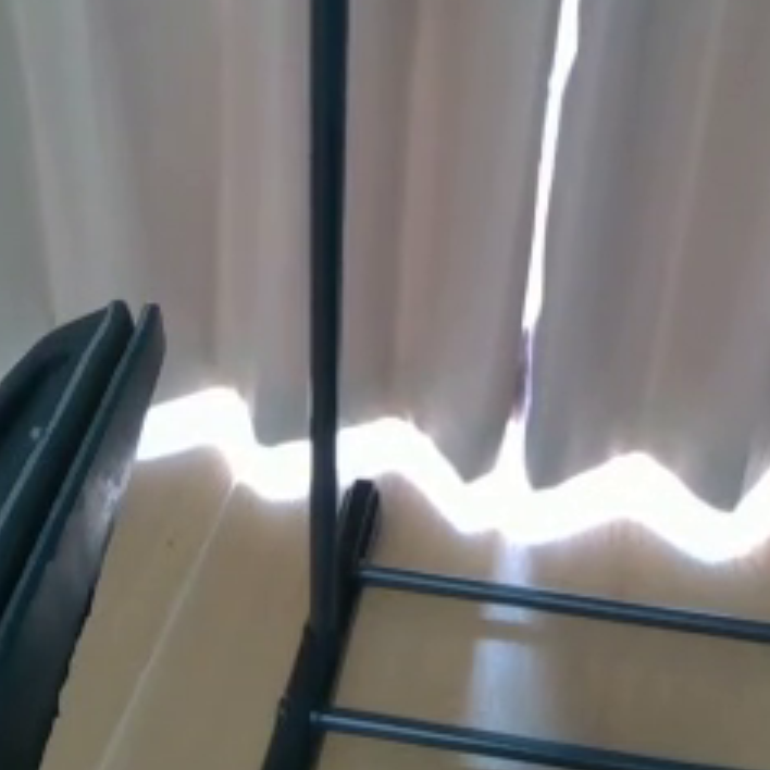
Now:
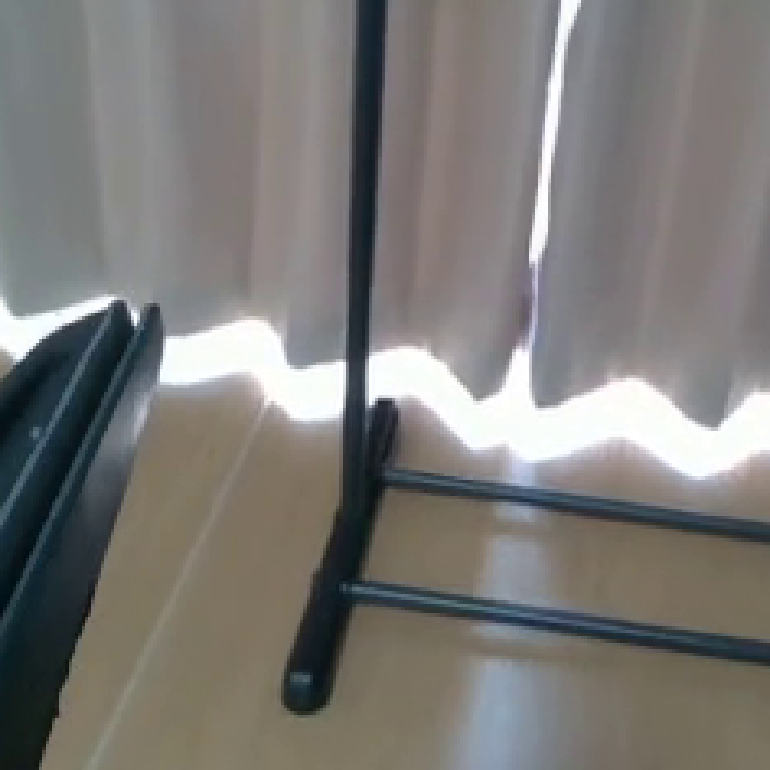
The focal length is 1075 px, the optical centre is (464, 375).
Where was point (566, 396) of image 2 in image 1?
[564, 474]
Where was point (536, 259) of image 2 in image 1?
[531, 317]
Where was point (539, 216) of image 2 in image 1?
[534, 270]
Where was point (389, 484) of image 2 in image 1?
[367, 583]
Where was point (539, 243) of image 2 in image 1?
[535, 298]
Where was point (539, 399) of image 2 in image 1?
[535, 479]
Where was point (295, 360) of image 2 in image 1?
[264, 435]
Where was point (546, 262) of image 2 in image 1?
[542, 320]
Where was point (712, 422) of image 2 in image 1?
[728, 504]
